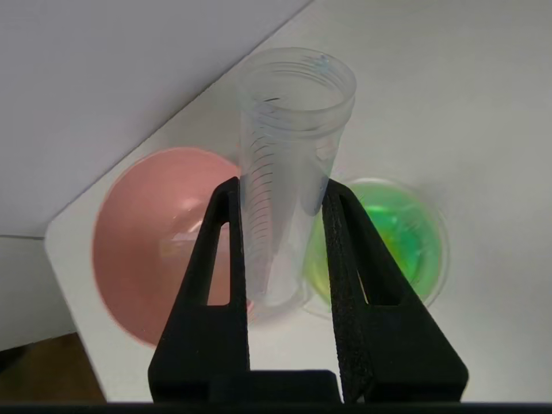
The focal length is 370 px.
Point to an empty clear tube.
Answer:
(292, 173)

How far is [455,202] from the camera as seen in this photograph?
0.300m

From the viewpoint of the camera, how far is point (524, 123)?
29.3 centimetres

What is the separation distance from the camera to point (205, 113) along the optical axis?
365 millimetres

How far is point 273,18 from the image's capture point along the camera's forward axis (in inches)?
13.36

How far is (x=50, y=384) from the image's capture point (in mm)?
1274

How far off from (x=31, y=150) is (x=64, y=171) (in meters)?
0.049

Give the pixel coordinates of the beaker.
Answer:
[398, 241]

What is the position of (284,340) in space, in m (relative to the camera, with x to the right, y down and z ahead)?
(0.007, 0.116, 0.323)

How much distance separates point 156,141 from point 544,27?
1.137 ft

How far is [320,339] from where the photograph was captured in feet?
1.033

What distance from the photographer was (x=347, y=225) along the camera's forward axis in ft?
0.355

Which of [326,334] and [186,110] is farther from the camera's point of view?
[186,110]

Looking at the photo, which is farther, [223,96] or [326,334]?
[223,96]

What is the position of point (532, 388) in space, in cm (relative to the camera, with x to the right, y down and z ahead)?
(17.9, 12.7, 27.1)

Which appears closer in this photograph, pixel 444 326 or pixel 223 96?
pixel 444 326

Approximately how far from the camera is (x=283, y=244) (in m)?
0.132

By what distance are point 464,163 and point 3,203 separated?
1.342 feet

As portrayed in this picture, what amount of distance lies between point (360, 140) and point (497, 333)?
180 mm
